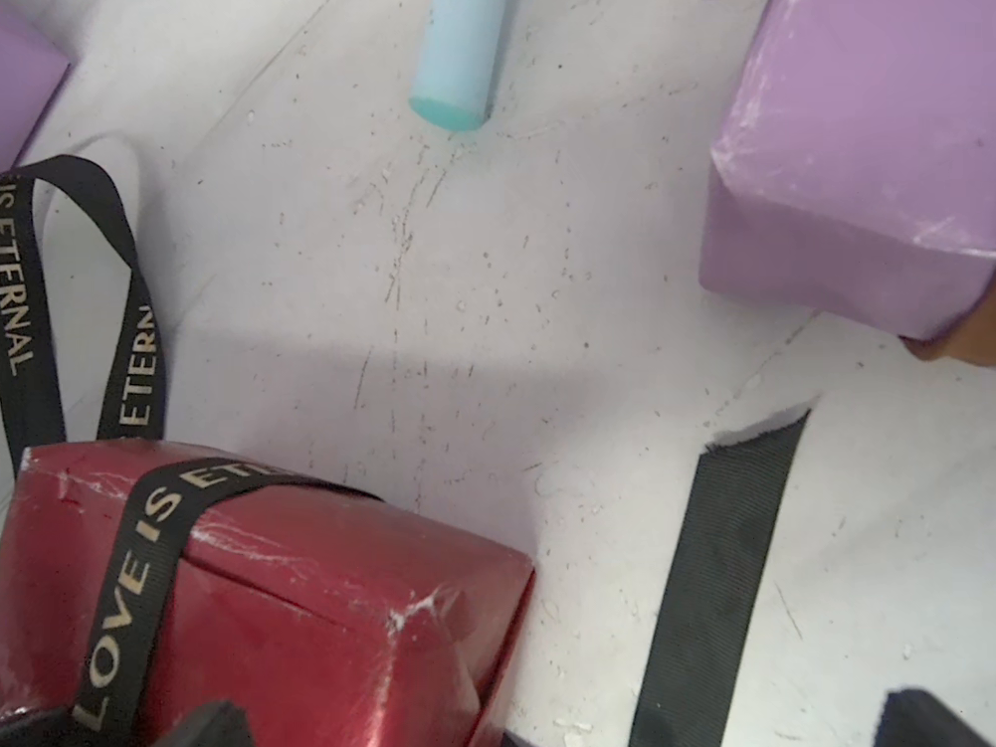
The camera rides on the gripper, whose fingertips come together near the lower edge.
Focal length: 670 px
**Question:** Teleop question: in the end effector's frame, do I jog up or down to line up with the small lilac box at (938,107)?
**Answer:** up

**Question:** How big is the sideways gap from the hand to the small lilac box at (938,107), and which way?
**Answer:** 6.6 cm right

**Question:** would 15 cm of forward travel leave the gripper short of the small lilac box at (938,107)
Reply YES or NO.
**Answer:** NO

